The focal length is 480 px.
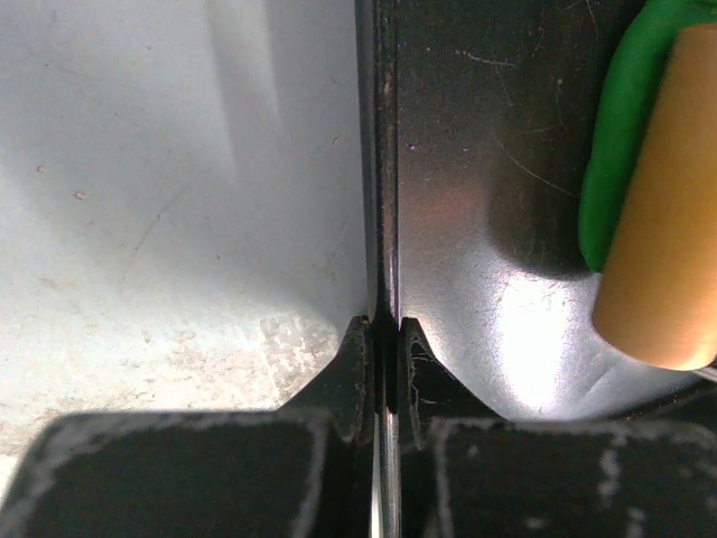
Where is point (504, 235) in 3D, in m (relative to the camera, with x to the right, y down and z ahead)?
(0.048, -0.011, 0.154)

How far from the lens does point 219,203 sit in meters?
0.12

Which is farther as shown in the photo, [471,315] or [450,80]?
[471,315]

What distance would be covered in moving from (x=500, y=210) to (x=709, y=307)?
69 millimetres

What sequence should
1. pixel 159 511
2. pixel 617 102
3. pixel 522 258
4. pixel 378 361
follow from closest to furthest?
pixel 159 511 < pixel 378 361 < pixel 617 102 < pixel 522 258

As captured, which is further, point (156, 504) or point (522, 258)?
point (522, 258)

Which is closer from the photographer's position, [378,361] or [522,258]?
[378,361]

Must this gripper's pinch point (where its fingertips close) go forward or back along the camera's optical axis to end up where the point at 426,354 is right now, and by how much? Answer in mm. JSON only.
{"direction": "back", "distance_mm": 39}

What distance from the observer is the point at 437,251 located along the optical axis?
148mm

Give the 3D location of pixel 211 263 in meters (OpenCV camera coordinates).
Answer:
(-0.037, -0.001, 0.127)

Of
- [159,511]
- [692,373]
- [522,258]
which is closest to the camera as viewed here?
[159,511]

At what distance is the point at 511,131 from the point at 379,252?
0.173 ft

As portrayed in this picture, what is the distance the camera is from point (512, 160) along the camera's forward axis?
141 mm

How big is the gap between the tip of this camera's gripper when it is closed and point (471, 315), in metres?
0.04

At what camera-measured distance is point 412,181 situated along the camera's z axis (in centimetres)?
13.4

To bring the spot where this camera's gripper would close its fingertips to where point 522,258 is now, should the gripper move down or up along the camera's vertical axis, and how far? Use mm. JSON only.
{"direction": "up", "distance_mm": 22}

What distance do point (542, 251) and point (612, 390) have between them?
106mm

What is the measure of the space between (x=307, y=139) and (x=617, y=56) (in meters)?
0.09

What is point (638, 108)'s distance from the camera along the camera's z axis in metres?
0.14

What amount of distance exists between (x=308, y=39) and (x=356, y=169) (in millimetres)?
33

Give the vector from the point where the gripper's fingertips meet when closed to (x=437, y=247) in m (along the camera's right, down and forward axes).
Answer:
(0.015, -0.025, -0.002)

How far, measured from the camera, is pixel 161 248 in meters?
0.12

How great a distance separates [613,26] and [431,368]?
11.0 centimetres

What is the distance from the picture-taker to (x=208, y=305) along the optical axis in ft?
0.43

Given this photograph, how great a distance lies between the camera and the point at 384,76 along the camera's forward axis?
113 mm

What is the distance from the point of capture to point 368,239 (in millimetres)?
134

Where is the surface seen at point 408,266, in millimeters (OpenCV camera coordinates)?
(16, -1, 148)
